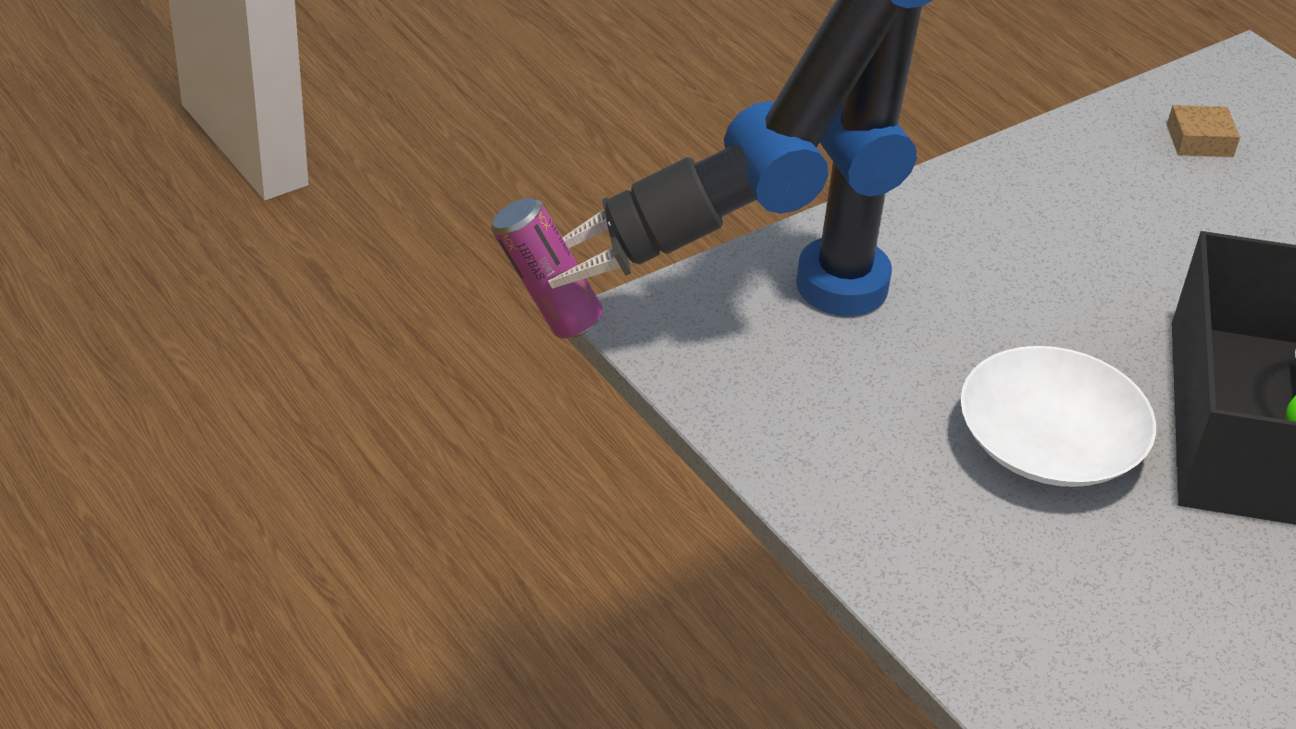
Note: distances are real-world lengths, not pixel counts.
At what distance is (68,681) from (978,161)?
1465 mm

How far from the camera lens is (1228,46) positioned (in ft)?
7.852

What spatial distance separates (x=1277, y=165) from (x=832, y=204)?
1.981 feet

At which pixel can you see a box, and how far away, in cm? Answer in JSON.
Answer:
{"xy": [1202, 130], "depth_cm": 221.0}

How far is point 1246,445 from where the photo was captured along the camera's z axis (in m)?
1.756

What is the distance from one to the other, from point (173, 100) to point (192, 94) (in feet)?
0.339

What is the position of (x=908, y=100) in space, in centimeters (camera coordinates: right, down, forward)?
(51.5, -52.3, 391.8)

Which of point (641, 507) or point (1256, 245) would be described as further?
point (641, 507)

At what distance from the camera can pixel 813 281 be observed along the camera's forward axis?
1.974 metres

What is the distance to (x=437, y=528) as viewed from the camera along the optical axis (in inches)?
118.56

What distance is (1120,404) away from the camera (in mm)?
1880

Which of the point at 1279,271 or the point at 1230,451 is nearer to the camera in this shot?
the point at 1230,451

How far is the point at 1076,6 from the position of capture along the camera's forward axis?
420.7 centimetres

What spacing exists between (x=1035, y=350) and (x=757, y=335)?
0.270 meters

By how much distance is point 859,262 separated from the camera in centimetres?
196.3

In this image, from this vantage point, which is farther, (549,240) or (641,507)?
(641,507)

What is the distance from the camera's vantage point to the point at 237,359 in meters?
3.262

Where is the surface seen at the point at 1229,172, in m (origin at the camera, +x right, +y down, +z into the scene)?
(0.647, -0.214, 2.204)
